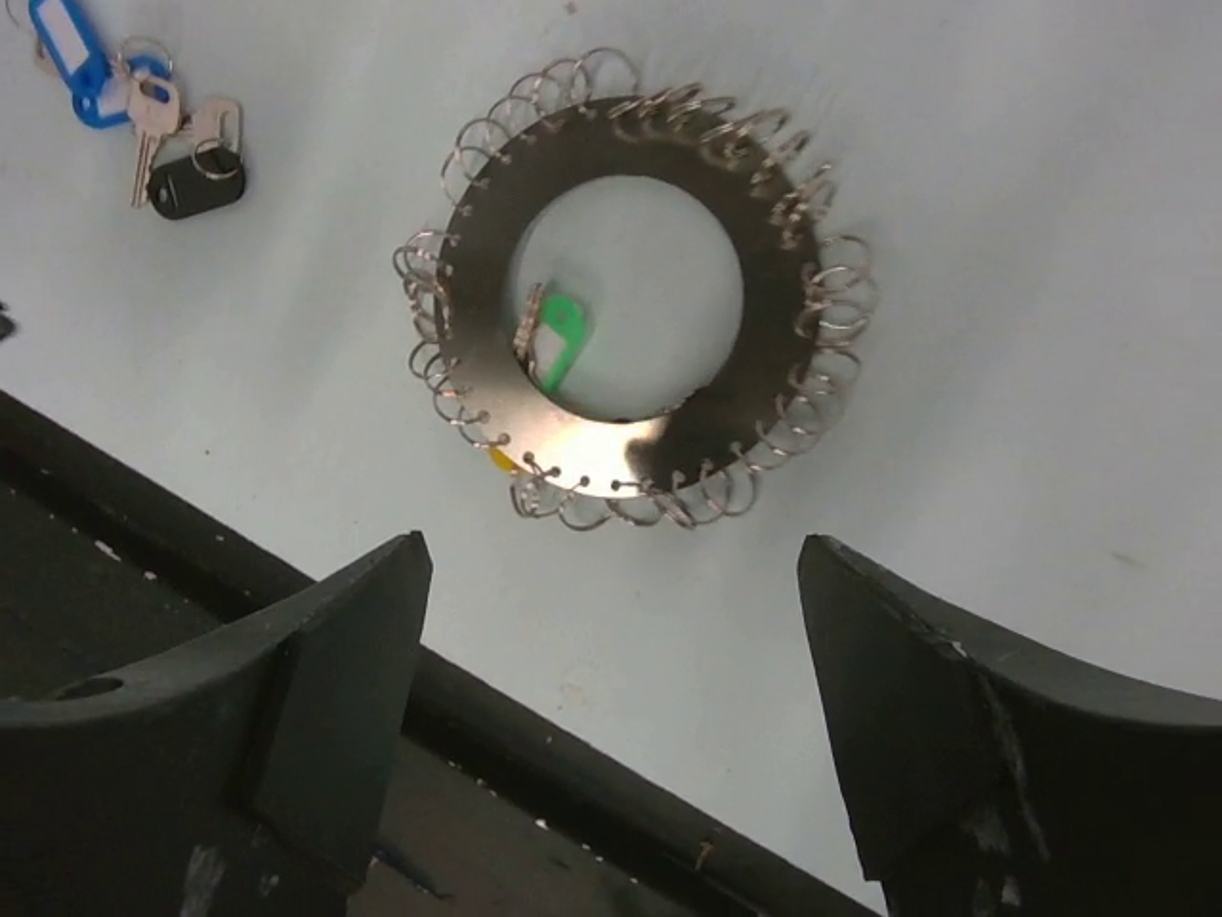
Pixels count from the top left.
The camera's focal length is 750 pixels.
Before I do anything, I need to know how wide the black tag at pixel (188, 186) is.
About 21 mm
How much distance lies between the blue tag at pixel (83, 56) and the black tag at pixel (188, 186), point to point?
About 67 mm
